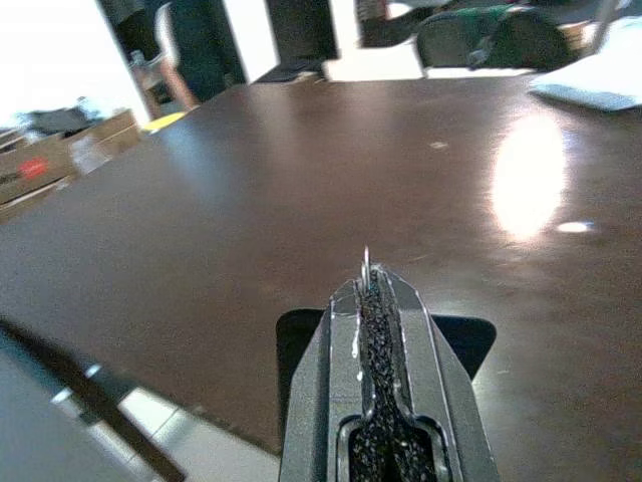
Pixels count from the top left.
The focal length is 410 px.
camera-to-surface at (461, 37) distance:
93 cm
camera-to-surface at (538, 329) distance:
24 cm
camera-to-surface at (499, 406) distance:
21 cm
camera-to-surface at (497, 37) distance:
88 cm
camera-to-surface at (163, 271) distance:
38 cm
